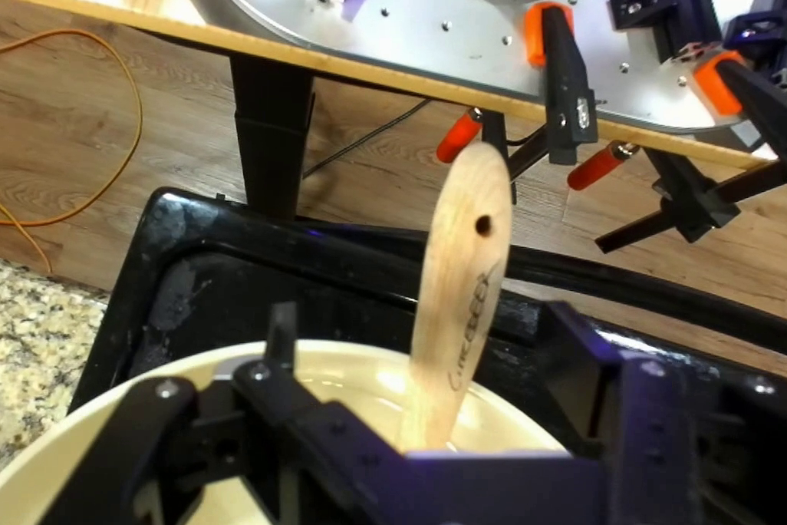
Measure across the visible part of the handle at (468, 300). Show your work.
Physical size: about 2.3 cm
Endpoints: (419, 292), (496, 306)
Size in the image = sqrt((496 - 419)^2 + (306 - 292)^2) = 78 px
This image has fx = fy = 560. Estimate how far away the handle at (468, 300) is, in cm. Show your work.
Depth = focal length * physical size / size in the image = 560 * 2.3 / 78 = 16.5 cm
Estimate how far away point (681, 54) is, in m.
0.357
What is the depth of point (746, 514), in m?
0.113
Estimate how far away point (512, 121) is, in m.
0.433
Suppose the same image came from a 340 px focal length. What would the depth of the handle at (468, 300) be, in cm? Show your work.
Depth = focal length * physical size / size in the image = 340 * 2.3 / 78 = 10.0 cm
